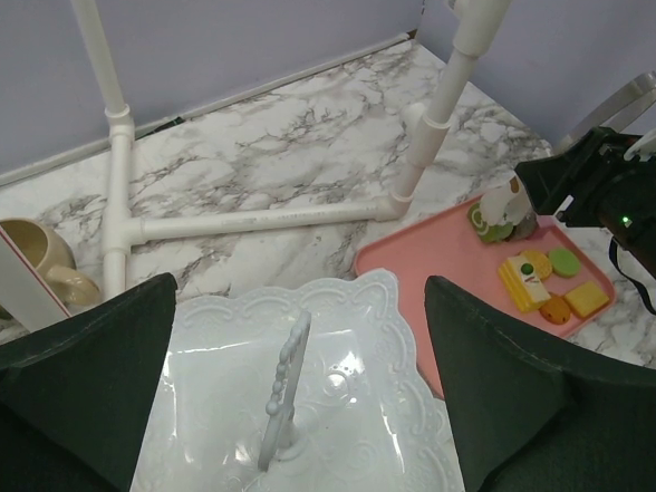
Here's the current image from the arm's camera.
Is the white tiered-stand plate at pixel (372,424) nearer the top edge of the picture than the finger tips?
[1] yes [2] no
2

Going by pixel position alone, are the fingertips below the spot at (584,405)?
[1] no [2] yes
1

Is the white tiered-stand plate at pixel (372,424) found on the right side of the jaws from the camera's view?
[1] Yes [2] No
1

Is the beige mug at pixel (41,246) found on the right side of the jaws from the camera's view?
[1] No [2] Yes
1

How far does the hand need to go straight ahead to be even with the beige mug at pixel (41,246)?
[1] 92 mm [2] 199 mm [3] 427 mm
2

